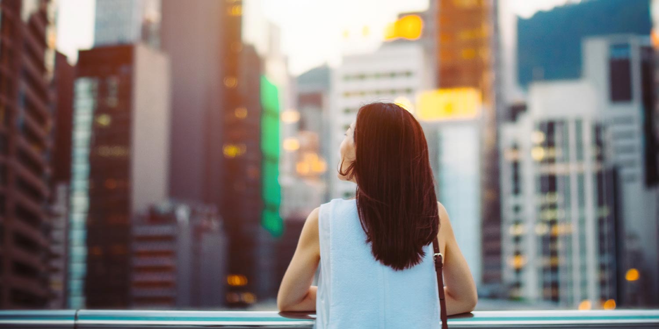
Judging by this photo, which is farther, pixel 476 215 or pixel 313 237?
pixel 476 215

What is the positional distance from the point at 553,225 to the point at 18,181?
66.5 m

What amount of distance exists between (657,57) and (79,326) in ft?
204

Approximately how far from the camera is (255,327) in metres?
2.51

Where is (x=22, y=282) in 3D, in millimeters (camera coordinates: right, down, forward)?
(-21985, 8483, 40625)

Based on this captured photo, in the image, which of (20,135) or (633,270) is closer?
(20,135)

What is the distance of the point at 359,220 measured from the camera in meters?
1.84

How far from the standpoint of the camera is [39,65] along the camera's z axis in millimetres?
43688

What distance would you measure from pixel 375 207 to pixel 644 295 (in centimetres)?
8290

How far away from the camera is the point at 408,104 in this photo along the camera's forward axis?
221 cm

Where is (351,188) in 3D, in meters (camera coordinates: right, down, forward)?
(2.93, 3.22, 74.81)

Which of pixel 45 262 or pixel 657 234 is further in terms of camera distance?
pixel 657 234

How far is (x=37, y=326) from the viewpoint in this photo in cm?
275

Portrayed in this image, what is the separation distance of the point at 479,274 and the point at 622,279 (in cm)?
1807

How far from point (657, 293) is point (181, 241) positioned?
64.0 m

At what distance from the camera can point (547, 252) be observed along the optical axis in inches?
3083

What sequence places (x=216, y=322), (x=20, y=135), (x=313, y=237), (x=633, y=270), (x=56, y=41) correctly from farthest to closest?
1. (x=633, y=270)
2. (x=56, y=41)
3. (x=20, y=135)
4. (x=216, y=322)
5. (x=313, y=237)

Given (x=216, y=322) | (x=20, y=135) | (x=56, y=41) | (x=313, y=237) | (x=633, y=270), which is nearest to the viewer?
(x=313, y=237)

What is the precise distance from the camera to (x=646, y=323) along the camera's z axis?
2652 mm

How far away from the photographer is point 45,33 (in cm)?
4447

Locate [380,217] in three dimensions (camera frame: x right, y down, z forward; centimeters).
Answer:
(16, 17, 180)

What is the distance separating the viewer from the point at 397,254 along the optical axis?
1.79m

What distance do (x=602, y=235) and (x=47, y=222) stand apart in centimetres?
6834
